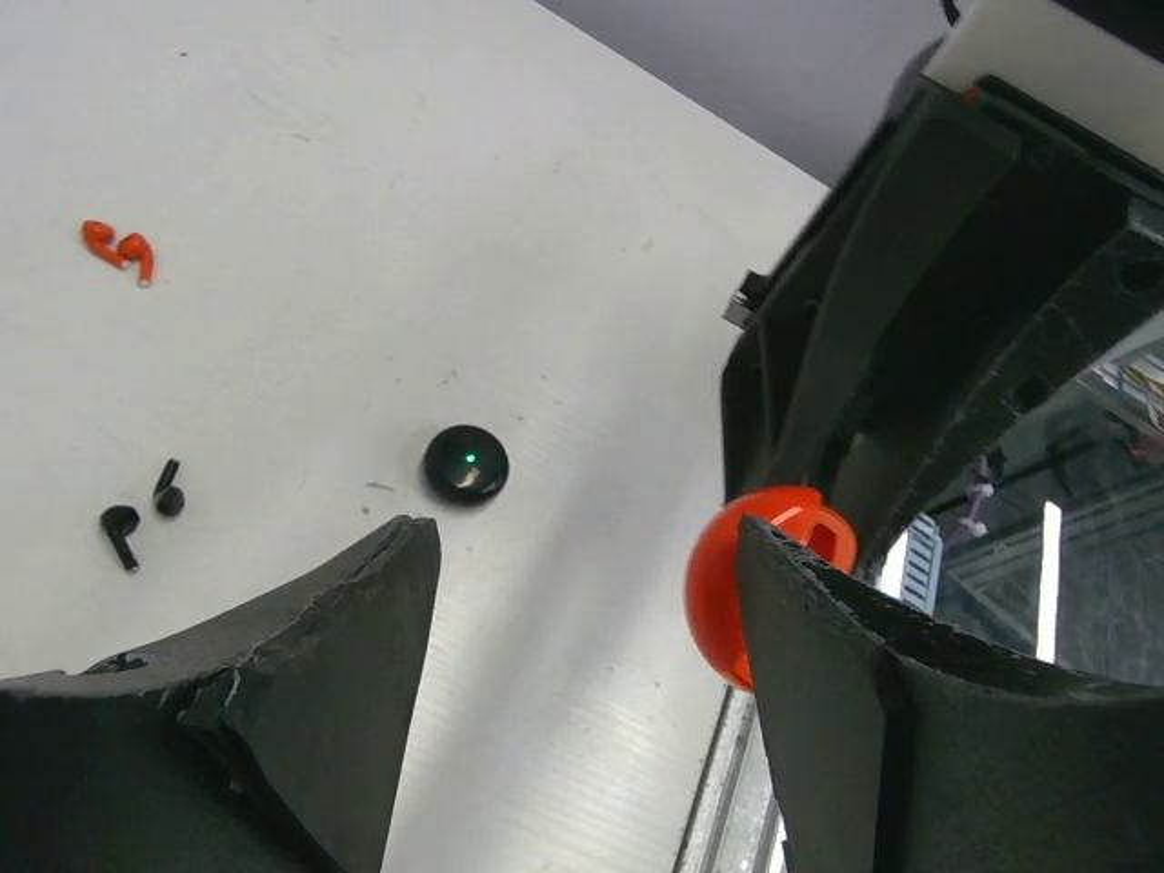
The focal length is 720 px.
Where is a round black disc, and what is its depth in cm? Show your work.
Pixel: (466, 462)
Opposite edges: (426, 451), (507, 478)
Size in pixels = sqrt((507 - 426)**2 + (478 - 451)**2) = 85 px
Physical size ~ 4.8 cm
Distance = focal length * physical size / size in pixels = 720 * 4.8 / 85 = 40.7 cm
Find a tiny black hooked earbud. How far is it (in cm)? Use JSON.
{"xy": [168, 495], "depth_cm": 35.2}
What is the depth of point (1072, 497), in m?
0.61
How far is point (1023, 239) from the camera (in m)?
0.17
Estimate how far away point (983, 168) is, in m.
0.15
